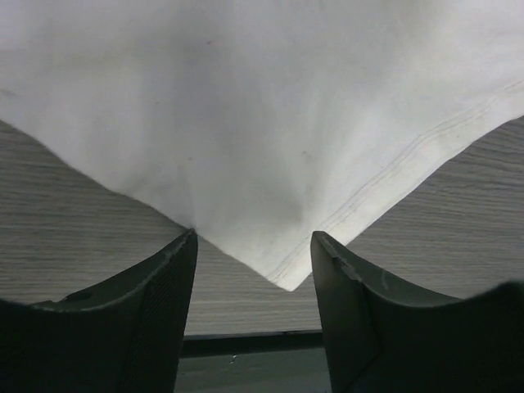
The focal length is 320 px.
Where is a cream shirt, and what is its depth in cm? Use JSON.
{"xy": [262, 124], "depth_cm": 12.8}
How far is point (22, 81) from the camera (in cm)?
10.1
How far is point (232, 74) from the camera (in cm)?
11.5
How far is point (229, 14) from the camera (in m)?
0.105
